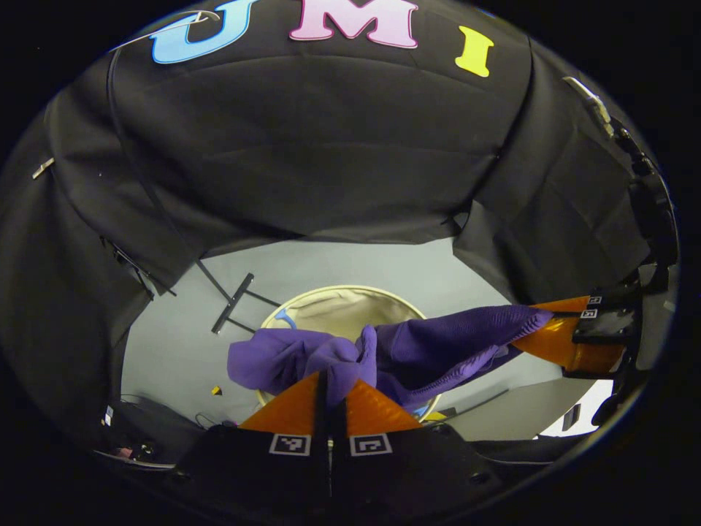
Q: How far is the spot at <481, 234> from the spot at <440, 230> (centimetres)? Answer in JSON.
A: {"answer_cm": 21.5}
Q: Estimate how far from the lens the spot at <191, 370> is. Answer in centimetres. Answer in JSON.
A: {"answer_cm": 70.0}
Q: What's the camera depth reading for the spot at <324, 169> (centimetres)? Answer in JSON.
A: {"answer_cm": 69.2}
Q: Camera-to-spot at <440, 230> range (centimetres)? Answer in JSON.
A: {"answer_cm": 110.6}
